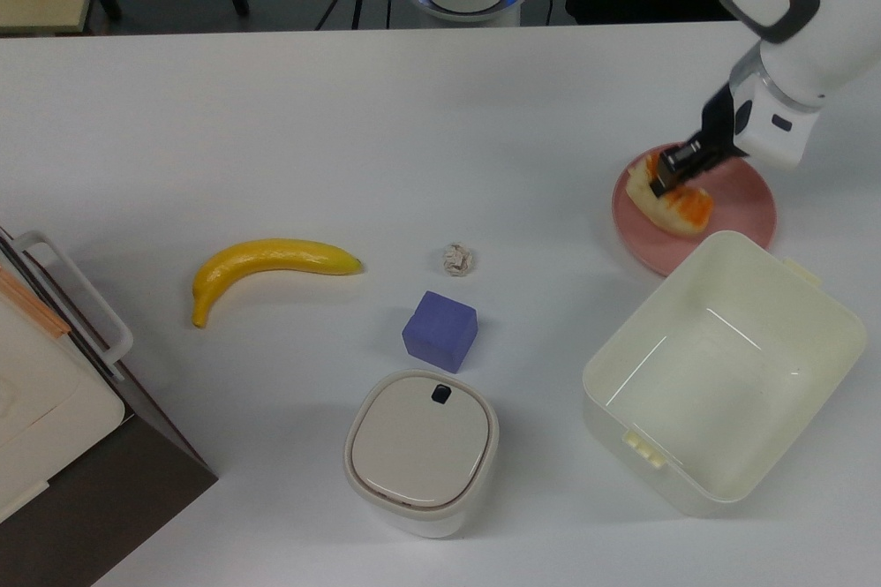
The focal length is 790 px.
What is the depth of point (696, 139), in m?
0.824
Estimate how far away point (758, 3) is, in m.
0.673
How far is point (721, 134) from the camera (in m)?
0.796
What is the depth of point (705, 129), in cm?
80.9
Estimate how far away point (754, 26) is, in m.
0.696
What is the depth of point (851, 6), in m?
0.640
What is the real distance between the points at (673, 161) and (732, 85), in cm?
10.0
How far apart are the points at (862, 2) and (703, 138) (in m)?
0.214
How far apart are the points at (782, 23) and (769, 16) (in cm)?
1.3
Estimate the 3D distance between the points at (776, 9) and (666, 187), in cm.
27.4
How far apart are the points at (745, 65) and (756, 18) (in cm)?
6.7
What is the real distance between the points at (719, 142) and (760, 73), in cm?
9.1
